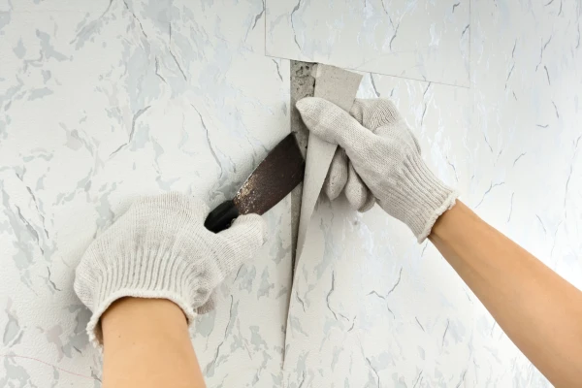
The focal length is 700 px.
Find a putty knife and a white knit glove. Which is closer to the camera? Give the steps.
Putty knife: pixel (263, 185), depth ≈ 67.9 cm
White knit glove: pixel (164, 257), depth ≈ 56.7 cm
Depths: 56.7 < 67.9
Closer: white knit glove
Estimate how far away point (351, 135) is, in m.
0.689
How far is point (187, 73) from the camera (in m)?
0.659
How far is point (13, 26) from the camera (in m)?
0.583
